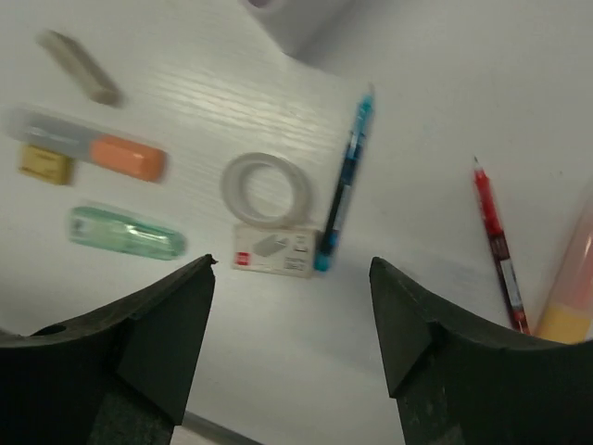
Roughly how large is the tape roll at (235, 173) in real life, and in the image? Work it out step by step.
Real size ≈ 5.8 cm
Edges: (221, 190), (309, 190)
Size in pixels = 309 − 221 = 88 px
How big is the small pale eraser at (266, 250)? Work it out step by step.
Real size ≈ 5.2 cm
Edges: (235, 248), (314, 254)
Size in pixels = √((314 − 235)² + (254 − 248)²) = 79 px
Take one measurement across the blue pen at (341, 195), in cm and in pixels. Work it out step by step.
Real size ≈ 12.2 cm
Edges: (321, 271), (371, 89)
Size in pixels = √((371 − 321)² + (271 − 89)²) = 189 px
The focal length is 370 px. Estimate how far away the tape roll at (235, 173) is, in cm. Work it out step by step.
Depth = focal length × real size / size in pixels = 370 × 5.8 / 88 = 24.4 cm
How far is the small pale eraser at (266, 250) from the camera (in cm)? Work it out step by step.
Depth = focal length × real size / size in pixels = 370 × 5.2 / 79 = 24.4 cm
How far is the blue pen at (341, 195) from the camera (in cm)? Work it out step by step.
Depth = focal length × real size / size in pixels = 370 × 12.2 / 189 = 23.9 cm
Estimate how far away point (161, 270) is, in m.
0.267
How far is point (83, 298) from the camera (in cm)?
28.1
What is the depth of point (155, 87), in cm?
24.9
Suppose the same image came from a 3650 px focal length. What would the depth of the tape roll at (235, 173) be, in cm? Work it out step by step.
Depth = focal length × real size / size in pixels = 3650 × 5.8 / 88 = 240.6 cm
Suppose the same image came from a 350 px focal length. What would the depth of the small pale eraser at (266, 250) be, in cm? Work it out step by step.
Depth = focal length × real size / size in pixels = 350 × 5.2 / 79 = 23.0 cm
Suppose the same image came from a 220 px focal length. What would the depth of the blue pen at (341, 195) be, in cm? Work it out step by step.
Depth = focal length × real size / size in pixels = 220 × 12.2 / 189 = 14.2 cm
